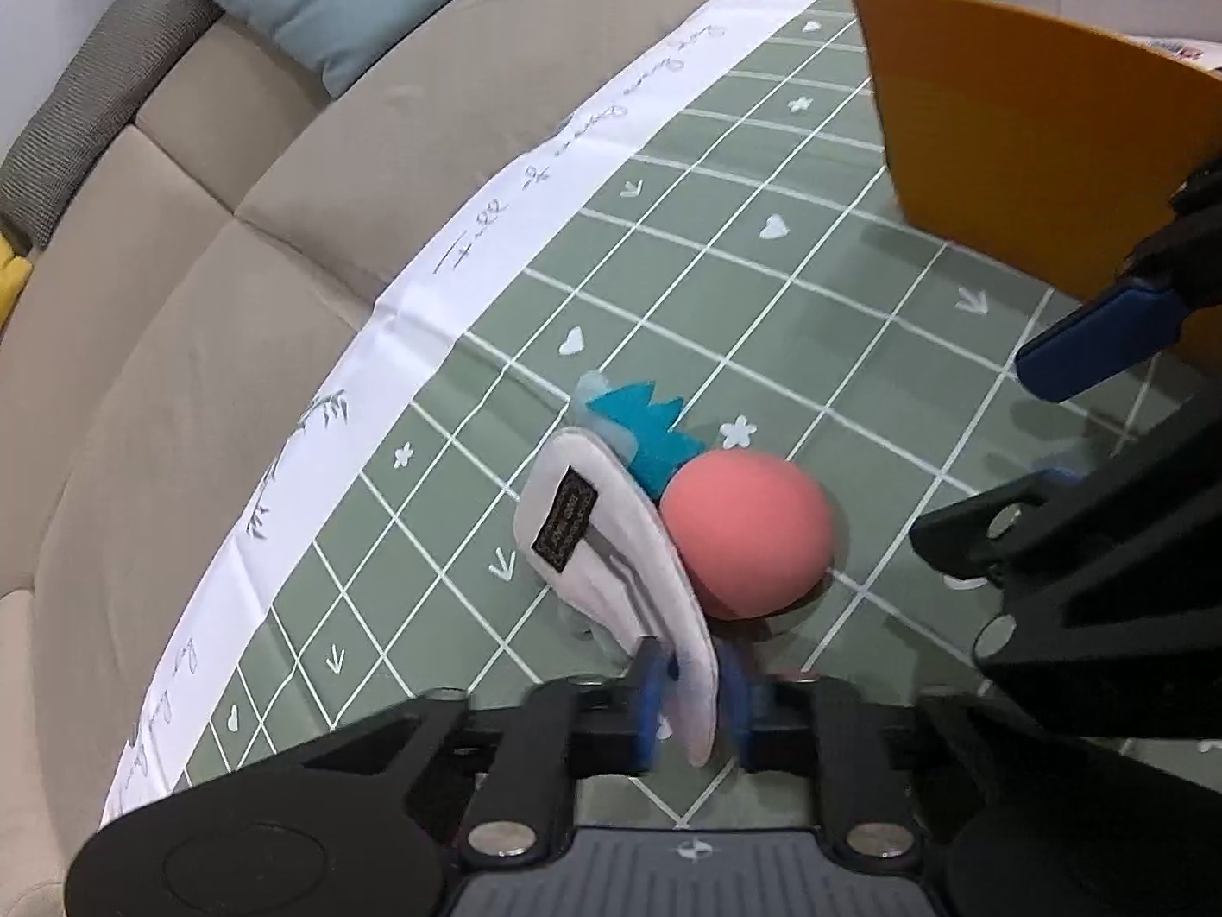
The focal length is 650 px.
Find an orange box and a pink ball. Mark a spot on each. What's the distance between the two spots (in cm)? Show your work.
Orange box: at (1042, 137), depth ≈ 15.7 cm
Pink ball: at (750, 523), depth ≈ 17.4 cm
Offset across the image ≈ 15.3 cm
Depth offset = 17.4 - 15.7 = 1.7 cm
Total distance = √(offset across the image² + depth offset²) = √(15.3² + 1.7²) = 15.4 cm
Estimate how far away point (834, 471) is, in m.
0.22
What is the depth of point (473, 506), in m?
0.27
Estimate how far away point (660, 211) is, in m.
0.31
